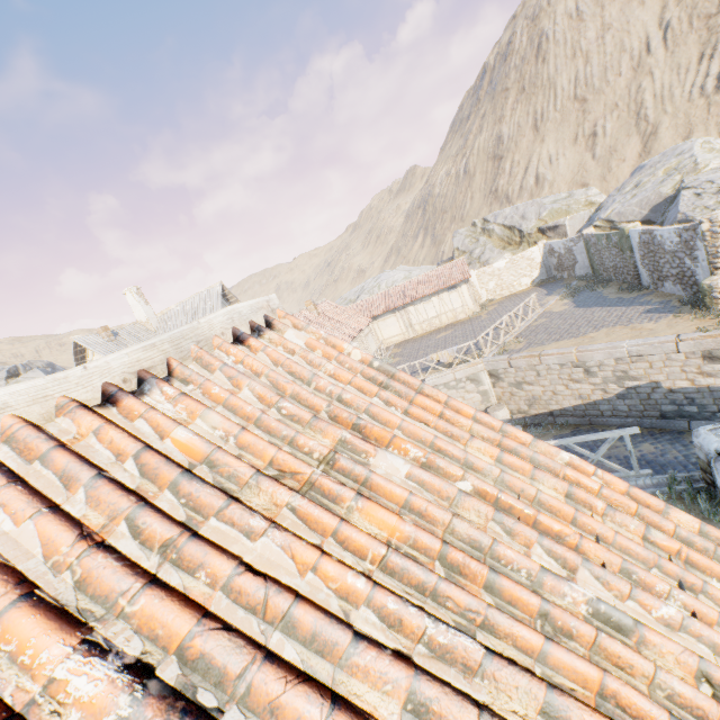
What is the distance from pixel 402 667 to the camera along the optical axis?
112 centimetres

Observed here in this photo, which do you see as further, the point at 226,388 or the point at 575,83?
the point at 575,83

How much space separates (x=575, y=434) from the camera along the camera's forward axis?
49.2ft

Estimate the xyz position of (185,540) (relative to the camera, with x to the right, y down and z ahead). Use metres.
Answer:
(-0.60, 0.62, 1.24)

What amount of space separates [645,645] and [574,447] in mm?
6979

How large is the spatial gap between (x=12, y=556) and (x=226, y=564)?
0.63m

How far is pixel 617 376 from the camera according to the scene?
539 inches

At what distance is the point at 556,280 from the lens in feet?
94.1

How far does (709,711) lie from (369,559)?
1.34 metres

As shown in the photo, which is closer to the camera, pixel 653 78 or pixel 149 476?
pixel 149 476

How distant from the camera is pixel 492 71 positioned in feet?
257

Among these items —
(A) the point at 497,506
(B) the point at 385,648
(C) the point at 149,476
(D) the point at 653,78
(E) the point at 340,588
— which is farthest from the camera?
(D) the point at 653,78

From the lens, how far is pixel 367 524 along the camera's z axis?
62.3 inches

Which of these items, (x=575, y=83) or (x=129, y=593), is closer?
(x=129, y=593)

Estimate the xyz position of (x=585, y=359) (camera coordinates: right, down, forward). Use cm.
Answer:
(889, -2, 1419)

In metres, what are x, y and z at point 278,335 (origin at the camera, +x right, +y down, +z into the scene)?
(-0.60, -0.18, 2.65)

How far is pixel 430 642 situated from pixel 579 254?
29934 mm

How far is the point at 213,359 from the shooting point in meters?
2.18

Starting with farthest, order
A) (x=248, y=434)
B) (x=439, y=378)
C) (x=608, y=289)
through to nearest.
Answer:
1. (x=608, y=289)
2. (x=439, y=378)
3. (x=248, y=434)

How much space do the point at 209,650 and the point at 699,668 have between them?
6.22 ft

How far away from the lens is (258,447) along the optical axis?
1.71 m

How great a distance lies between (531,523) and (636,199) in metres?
27.8

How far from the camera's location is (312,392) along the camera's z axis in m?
2.30
